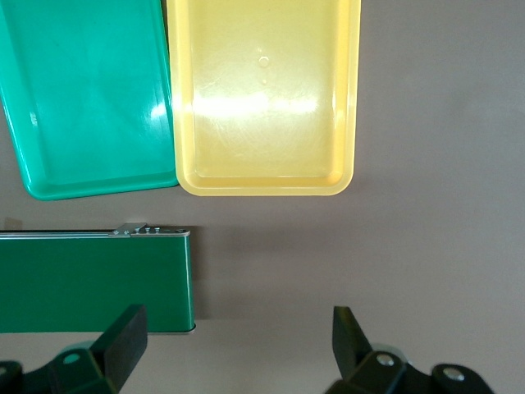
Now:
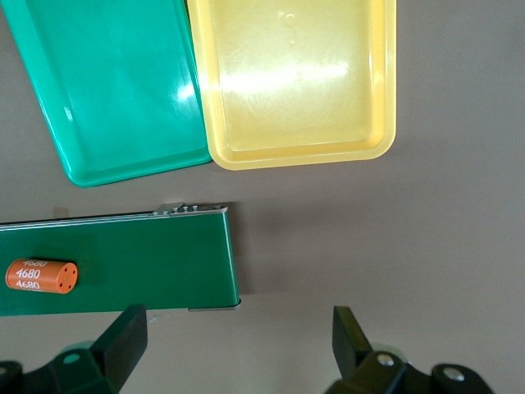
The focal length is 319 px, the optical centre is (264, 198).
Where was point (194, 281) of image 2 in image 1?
[149, 304]
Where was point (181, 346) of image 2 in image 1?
hidden
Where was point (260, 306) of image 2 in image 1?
[215, 332]
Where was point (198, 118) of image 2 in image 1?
[169, 142]
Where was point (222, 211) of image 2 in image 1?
[184, 235]
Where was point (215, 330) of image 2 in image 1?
[167, 355]
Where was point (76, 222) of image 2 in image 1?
[32, 235]
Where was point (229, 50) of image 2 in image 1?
[204, 82]
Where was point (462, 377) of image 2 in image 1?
on the gripper
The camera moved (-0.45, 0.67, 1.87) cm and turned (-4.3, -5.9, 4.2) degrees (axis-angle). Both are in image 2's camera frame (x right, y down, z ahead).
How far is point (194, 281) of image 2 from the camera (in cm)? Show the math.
Same point in image 1: (149, 304)
Lens distortion: small
Without the rotation = (149, 304) rotated by (4.3, 5.9, -4.2) degrees = (194, 282)
Shift in y = 282 − 281 = 1 px, too small to triangulate
Depth ≈ 47.8 cm
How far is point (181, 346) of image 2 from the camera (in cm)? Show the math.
Same point in image 1: hidden, so can't triangulate
Depth ≈ 59.5 cm
